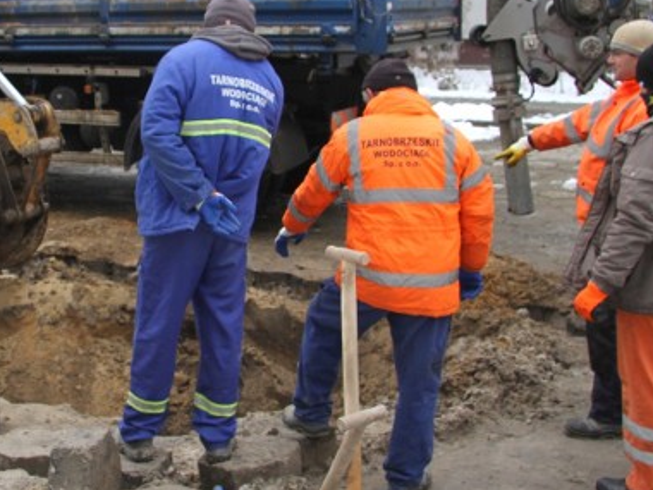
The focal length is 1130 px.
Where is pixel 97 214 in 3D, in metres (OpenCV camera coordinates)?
(-1.93, -0.26, 9.40)

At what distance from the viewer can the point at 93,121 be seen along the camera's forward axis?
9.02 metres

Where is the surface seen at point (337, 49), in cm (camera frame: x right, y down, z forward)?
(8, -138, 797)

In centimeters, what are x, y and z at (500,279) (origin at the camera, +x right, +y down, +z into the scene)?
(105, 21, 708)

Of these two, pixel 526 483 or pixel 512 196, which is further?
pixel 512 196

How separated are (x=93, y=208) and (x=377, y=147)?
573 cm

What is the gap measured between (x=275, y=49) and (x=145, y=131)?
391 cm

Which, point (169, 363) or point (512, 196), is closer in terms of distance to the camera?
point (169, 363)

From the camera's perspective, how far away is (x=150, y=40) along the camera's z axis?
28.3ft

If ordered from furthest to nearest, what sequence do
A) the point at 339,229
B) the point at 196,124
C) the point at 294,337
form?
the point at 339,229, the point at 294,337, the point at 196,124

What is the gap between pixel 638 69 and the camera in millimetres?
4452

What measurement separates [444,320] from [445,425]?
98 centimetres

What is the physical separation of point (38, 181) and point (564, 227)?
4.67 m

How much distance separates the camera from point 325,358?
467 cm

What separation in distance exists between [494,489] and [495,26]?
12.6 feet

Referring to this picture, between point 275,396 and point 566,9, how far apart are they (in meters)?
3.11

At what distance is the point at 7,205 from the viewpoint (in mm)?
5437

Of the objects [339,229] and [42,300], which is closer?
[42,300]

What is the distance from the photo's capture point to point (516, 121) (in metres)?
7.77

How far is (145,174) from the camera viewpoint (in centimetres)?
442

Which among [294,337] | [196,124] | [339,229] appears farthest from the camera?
[339,229]

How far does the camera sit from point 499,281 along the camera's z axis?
706 centimetres

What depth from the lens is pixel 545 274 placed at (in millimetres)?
7357
